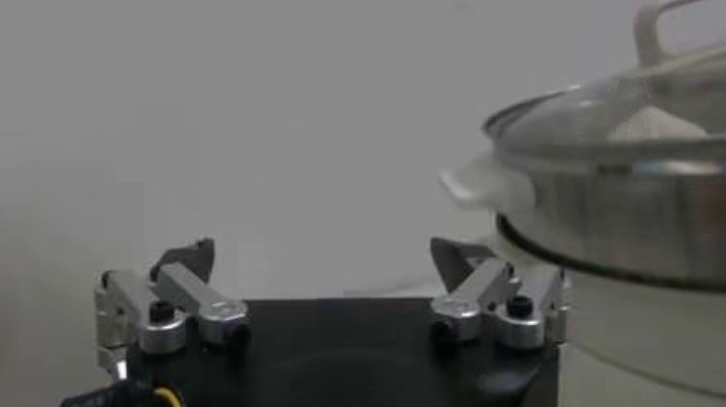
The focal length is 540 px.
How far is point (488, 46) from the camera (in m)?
0.652
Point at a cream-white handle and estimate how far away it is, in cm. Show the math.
Pixel: (490, 186)
Edges: (442, 182), (531, 182)
Span in pixels = 531 - 442 = 89 px
Physical span ~ 5.7 cm
Distance = focal length * physical span / span in pixels = 540 * 5.7 / 89 = 34.6 cm
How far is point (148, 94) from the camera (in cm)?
68.0
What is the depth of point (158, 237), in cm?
69.7
